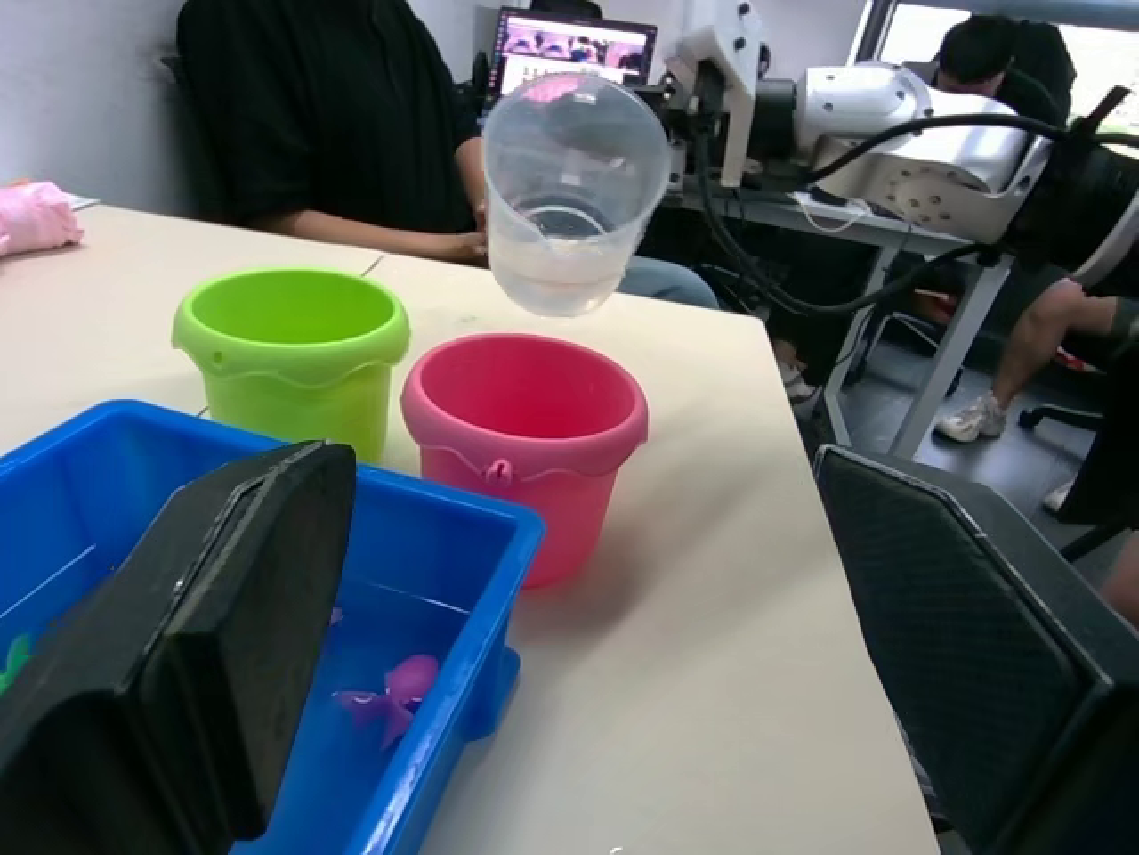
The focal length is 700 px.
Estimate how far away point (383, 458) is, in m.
0.411
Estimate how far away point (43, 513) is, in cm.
26.5
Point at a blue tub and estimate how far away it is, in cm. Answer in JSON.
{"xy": [436, 565], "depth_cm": 27.2}
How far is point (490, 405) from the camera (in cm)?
37.0
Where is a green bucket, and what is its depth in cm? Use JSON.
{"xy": [290, 373], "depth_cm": 32.5}
